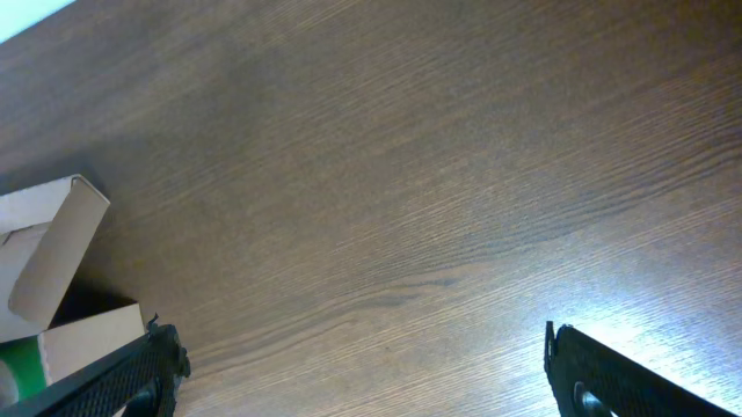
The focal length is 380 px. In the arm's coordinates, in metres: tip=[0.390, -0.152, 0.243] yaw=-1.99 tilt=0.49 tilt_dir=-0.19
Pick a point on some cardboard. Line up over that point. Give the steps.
Cardboard: pixel (37, 249)
Where the gripper would land: (402, 257)
Gap right in the image ~ -0.281 m
Gap up in the image ~ 0.009 m
Image right, in the arm's axes = (cos(yaw), sin(yaw)) = (cos(-1.99), sin(-1.99)) = (-0.407, -0.913)
Image up, in the arm's axes = (-sin(yaw), cos(yaw)) = (0.913, -0.407)
Move = gap right * image right + gap up * image up = -0.281 * (-0.407, -0.913) + 0.009 * (0.913, -0.407) = (0.123, 0.253) m
Goal = tip + move = (0.390, -0.152) + (0.123, 0.253) = (0.513, 0.101) m
Length of the move = sqrt(0.123**2 + 0.253**2) = 0.281 m
Already lined up (within 0.02 m)? 0.281 >= 0.02, so no
